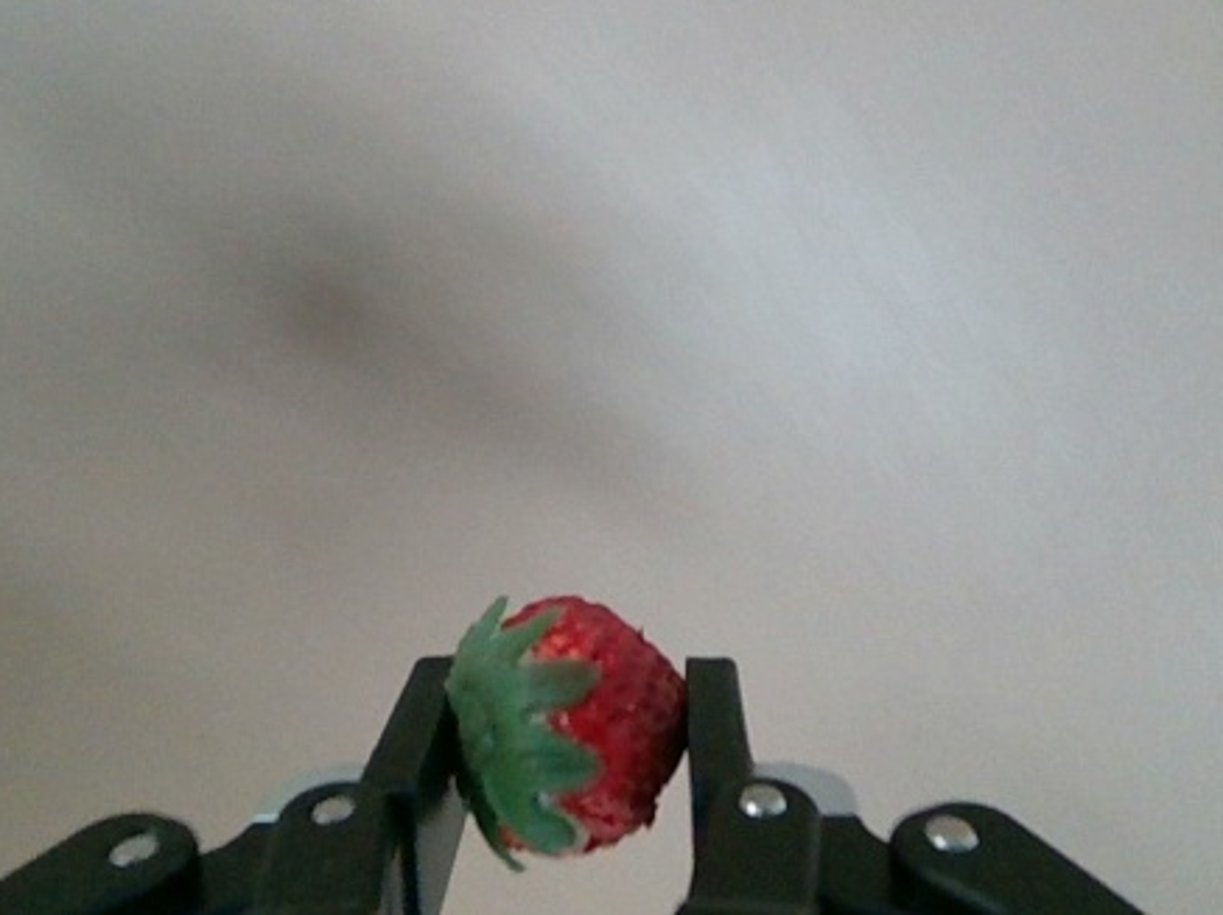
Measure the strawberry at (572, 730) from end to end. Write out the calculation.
Real size ≈ 3.1 cm
Edge pixels: (552, 597), (590, 849)
Size in the image = √((590 - 552)² + (849 - 597)²) = 255 px
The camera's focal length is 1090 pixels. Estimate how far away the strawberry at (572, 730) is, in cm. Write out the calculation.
Depth = focal length × real size / size in the image = 1090 × 3.1 / 255 = 13.3 cm
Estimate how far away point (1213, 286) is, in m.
0.327
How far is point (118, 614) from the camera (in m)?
0.324
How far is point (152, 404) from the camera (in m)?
0.319
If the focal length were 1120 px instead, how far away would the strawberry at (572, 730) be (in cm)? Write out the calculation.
Depth = focal length × real size / size in the image = 1120 × 3.1 / 255 = 13.6 cm
